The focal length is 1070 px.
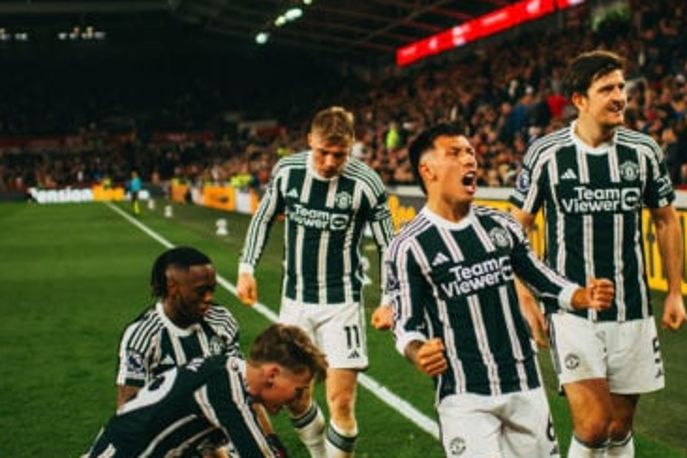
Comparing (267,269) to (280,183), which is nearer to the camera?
(280,183)

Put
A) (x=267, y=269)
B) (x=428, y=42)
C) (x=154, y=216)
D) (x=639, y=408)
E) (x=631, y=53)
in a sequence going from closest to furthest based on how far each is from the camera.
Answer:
(x=639, y=408) < (x=267, y=269) < (x=631, y=53) < (x=154, y=216) < (x=428, y=42)

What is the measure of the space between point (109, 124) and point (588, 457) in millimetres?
70109

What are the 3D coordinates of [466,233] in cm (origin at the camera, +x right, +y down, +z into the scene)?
(50, 2, 435)

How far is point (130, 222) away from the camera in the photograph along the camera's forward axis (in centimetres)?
3552

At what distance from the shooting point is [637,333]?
4826mm

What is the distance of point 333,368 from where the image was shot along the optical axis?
20.7 feet

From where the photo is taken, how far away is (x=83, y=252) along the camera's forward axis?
79.9 feet

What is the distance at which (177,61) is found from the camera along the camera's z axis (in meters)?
74.4

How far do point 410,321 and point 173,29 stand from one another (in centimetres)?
6938

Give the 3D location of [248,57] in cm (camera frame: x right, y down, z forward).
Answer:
(-648, -1187, 7436)

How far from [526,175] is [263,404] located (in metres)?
1.75

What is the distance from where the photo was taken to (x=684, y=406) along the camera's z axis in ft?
26.6

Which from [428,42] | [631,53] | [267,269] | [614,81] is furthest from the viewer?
[428,42]

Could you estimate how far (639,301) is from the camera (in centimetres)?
485

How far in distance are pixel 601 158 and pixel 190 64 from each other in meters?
71.1

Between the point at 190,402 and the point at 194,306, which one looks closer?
the point at 190,402

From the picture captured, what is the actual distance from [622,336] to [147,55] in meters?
72.6

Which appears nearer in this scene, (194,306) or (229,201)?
(194,306)

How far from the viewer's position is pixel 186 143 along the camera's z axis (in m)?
70.8

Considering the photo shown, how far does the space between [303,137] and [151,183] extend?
555 inches

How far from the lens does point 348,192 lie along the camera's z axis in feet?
21.1

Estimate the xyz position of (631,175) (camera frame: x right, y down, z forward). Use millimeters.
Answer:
(1367, -253, 4971)
